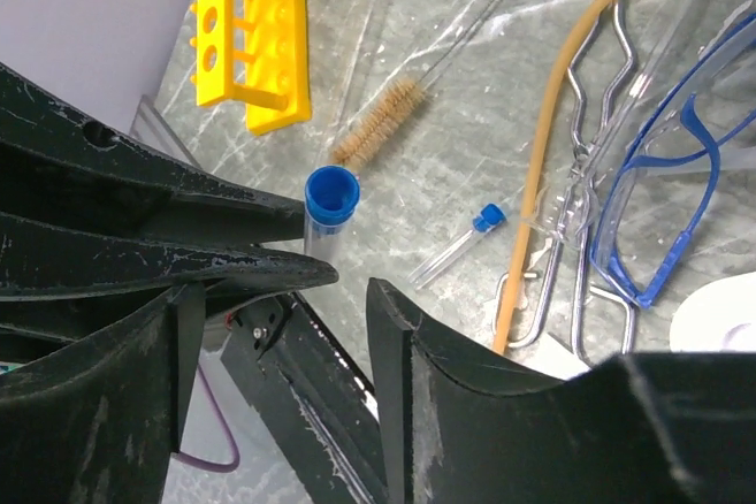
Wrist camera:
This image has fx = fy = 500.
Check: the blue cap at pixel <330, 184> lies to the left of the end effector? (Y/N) N
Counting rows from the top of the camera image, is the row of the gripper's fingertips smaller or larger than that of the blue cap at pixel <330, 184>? larger
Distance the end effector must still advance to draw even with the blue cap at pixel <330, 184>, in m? 0.005
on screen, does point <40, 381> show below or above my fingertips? below
